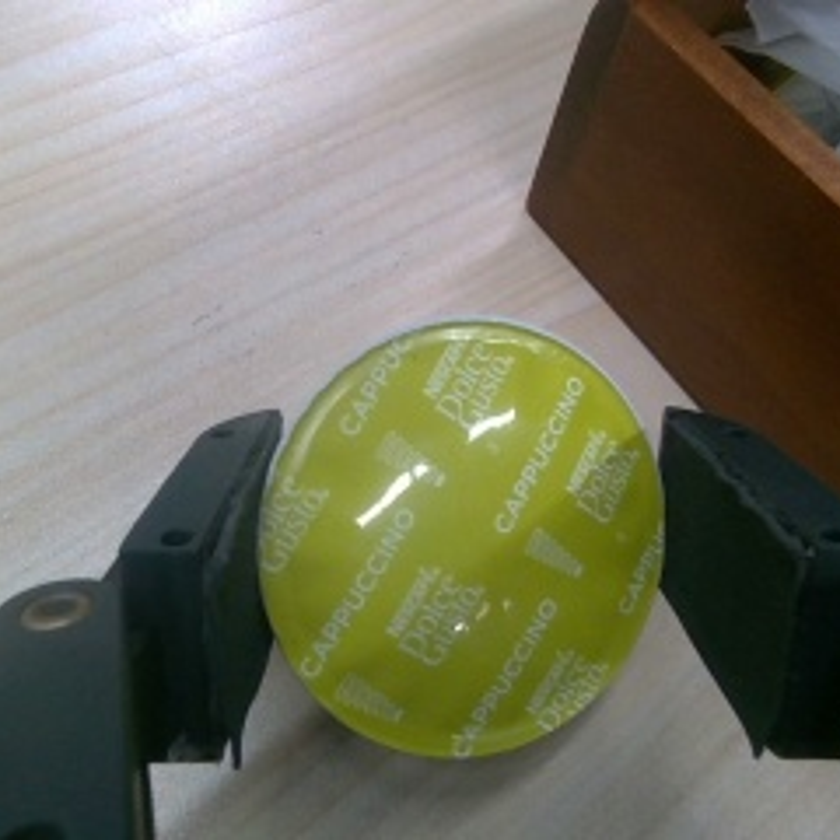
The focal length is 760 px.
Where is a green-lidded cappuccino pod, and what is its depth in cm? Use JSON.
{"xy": [463, 523], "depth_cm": 8.2}
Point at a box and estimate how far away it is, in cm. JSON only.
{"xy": [824, 316], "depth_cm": 10.9}
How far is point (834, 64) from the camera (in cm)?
11.4
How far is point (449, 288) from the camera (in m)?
0.150
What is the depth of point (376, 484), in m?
0.083
